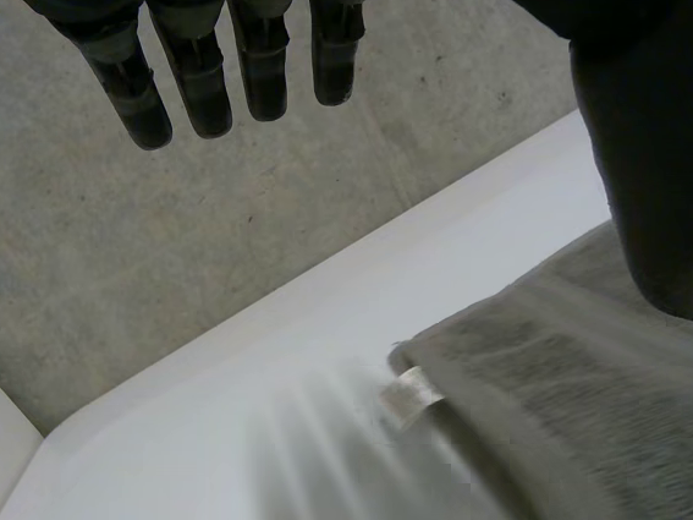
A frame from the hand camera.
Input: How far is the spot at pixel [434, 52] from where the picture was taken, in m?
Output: 0.680 meters
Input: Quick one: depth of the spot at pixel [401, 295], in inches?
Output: 16.7 inches
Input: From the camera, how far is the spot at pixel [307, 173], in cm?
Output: 65.1 centimeters
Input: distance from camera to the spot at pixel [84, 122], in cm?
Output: 56.4 centimeters
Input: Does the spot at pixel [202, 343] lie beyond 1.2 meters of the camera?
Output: Nope
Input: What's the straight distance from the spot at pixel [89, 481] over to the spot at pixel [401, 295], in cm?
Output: 30.5 centimeters
